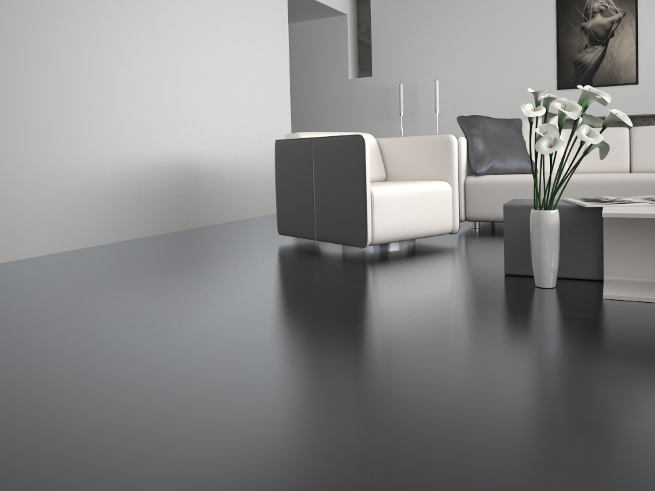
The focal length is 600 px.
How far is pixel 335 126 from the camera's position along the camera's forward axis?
729 cm

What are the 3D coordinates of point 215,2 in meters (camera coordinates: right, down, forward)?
(-0.94, -2.04, 4.82)

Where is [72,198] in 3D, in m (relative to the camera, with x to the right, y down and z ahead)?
(-1.60, -0.29, 3.72)

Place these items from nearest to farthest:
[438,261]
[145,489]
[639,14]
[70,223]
[145,489] → [438,261] → [70,223] → [639,14]

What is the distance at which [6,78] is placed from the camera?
3.26 meters

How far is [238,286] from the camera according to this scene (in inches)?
102

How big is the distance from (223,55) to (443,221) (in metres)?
2.58

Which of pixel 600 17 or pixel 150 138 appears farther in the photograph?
pixel 600 17

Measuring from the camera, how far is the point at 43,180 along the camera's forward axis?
11.6 feet

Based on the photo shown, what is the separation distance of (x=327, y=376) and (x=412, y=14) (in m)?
5.99

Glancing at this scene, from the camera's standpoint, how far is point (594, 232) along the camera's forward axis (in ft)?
8.16

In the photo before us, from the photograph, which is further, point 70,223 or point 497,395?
point 70,223

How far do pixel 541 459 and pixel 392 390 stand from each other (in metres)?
0.40

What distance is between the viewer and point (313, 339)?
1828 mm

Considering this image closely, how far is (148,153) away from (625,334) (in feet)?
11.2

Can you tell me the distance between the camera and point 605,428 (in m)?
1.22

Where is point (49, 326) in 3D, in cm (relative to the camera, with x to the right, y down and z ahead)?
(-94, 27, 205)

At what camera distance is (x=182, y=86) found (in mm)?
4533

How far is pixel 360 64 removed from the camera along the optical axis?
7320 millimetres

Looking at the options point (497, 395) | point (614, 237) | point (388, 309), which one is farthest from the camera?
point (614, 237)

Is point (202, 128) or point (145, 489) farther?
point (202, 128)

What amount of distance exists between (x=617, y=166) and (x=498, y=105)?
2.32 meters

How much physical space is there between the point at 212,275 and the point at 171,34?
2406mm
